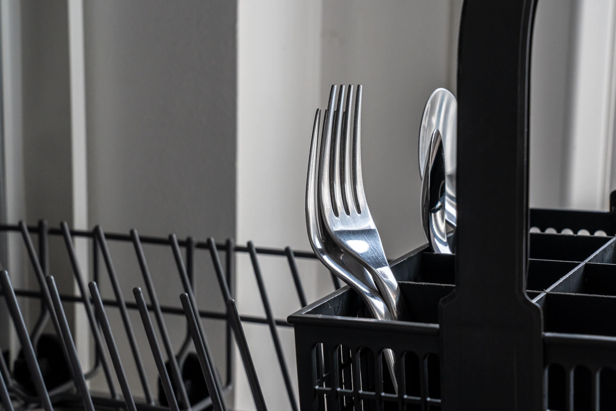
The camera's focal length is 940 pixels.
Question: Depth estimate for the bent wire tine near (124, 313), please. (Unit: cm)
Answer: Depth: 49.6 centimetres.

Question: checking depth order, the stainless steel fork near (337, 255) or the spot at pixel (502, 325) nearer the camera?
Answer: Going with the spot at pixel (502, 325).

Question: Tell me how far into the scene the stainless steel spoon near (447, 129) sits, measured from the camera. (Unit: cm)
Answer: Approximately 41.6 centimetres.

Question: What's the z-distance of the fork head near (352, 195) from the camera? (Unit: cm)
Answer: 33.4 centimetres, roughly.

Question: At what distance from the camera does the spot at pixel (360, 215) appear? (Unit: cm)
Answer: The camera is 33.2 centimetres from the spot at pixel (360, 215).

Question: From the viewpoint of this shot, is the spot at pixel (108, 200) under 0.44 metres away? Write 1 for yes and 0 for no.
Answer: 0

